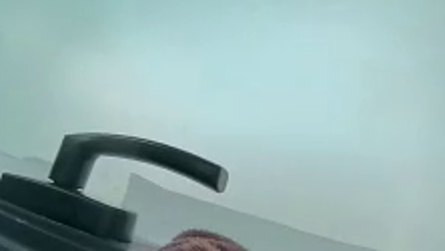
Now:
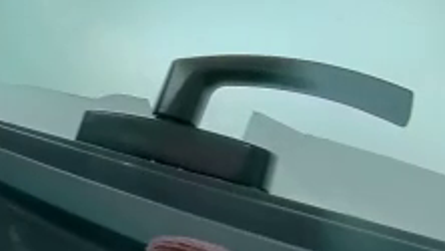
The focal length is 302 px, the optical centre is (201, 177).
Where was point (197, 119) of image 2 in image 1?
[81, 184]
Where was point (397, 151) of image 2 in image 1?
[246, 206]
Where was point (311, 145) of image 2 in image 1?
[176, 202]
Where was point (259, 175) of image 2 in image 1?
[116, 230]
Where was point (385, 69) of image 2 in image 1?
[242, 135]
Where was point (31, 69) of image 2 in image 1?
out of view
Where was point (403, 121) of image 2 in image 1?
[217, 191]
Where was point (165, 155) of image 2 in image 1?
[53, 213]
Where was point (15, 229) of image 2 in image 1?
out of view
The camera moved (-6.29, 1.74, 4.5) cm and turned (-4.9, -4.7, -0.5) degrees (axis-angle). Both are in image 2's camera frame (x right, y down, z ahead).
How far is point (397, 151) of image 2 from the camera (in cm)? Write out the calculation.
Match in image 1: (246, 206)
Lens distortion: too large to triangulate
Depth by eye: about 15.0 cm
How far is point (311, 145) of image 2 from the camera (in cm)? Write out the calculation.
Match in image 1: (176, 202)
Lens distortion: small
Corrected for the turn = (176, 202) rotated by (4.9, 4.7, 0.5) degrees = (201, 176)
Parallax in x = 201 - 311 = -110 px
Pixels from centre = 201 - 201 = 0 px
Depth = (focal length * move right - pixels from centre * move ahead) / parallax = (302 * (-6.29) - 0 * 4.5) / (-110) = (-1899.58 - 0) / (-110) = -1899.58 / (-110) = 17.3 cm
